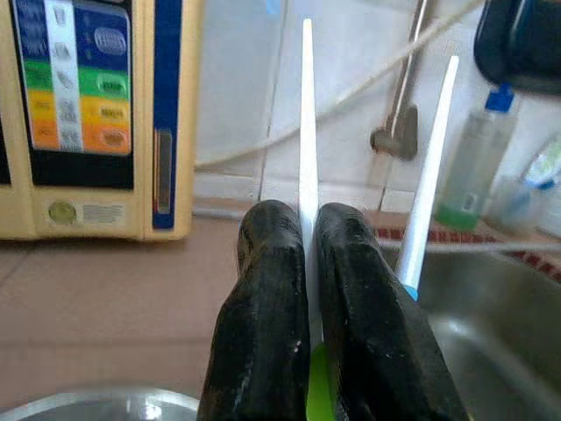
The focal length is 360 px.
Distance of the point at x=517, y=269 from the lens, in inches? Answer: 19.1
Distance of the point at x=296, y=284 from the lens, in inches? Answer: 2.5
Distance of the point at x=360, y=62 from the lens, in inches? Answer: 17.9
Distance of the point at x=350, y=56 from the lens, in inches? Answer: 17.7
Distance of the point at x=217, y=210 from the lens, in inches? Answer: 16.1
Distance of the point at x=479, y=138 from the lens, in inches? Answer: 18.9
